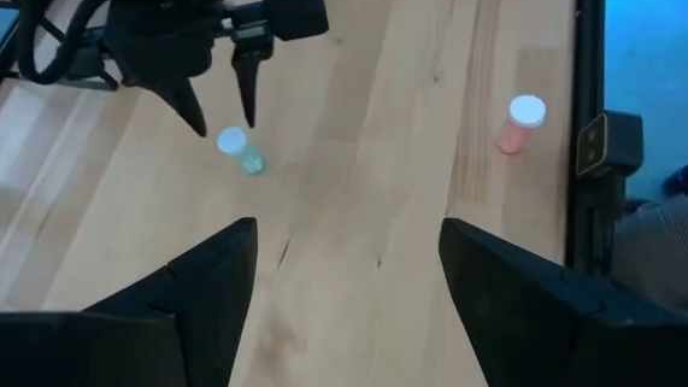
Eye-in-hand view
1. Suppose something hits the small pale blue-green bottle at (234, 145) on the side next to the cap at (527, 107). Does the small pale blue-green bottle at (234, 145) move right or left in the image?
left
2. If a robot sorting these two by position mixed up its rule and ordered them right-to-left instead of left-to-right, which comes first, the cap at (527, 107) or the small pale blue-green bottle at (234, 145)?
the cap
